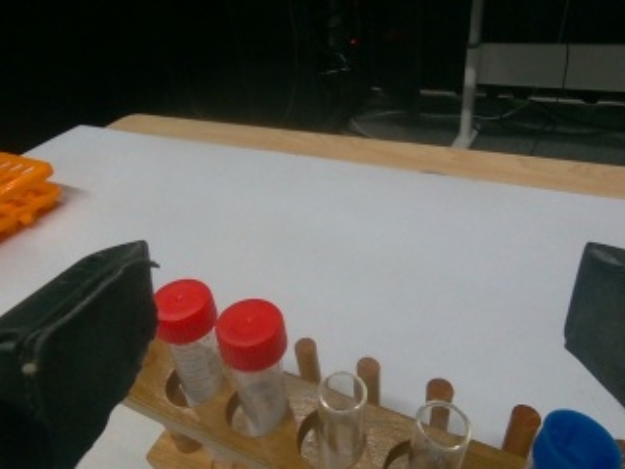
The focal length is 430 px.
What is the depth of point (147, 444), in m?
0.238
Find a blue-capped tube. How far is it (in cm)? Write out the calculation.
Pixel: (577, 440)
Edge pixels: (534, 438), (614, 438)
Apparent span = 614 - 534 = 80 px
Real span: about 1.8 cm
Distance from the camera = focal length * real span / apparent span = 430 * 1.8 / 80 = 9.7 cm
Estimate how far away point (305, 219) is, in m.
0.392
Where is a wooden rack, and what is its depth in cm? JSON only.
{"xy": [293, 430], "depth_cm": 14.6}
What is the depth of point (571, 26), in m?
1.584
